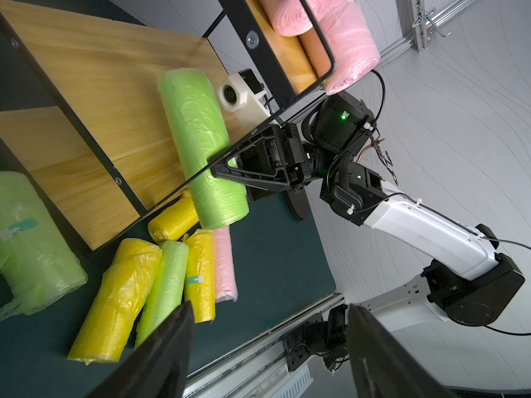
Q: Suppose this photo were printed on window glass so it reads correctly from indoors. Seen from outdoors, is the yellow roll @ (127, 278) to the left or right of the lime green roll @ (37, 263)?
A: Left.
Q: Which way, leftward or rightward in the camera's view, must the outer pink roll @ (225, 274) be slid to knock into the lime green roll @ (37, 263)?
A: Leftward.
Q: If this scene were split into depth-ordered layers for compositing, would the layer for the lime green roll @ (37, 263) sit below the layer for the outer pink roll @ (225, 274)?
A: No.
Q: If a left-to-right scan line sweeps across the photo, does it pass the gripper after or before the yellow roll @ (127, 278)?
A: After.
